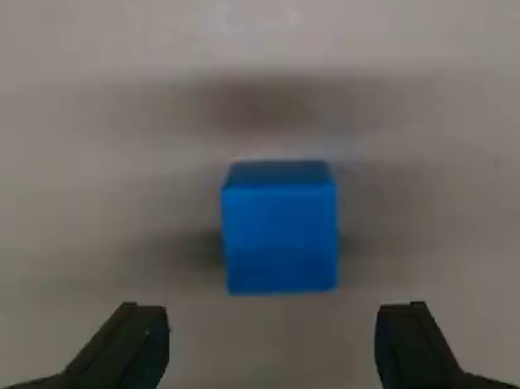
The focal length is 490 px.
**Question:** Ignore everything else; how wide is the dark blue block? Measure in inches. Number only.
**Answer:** 1.9

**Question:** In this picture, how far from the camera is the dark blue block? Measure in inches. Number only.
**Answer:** 8.2

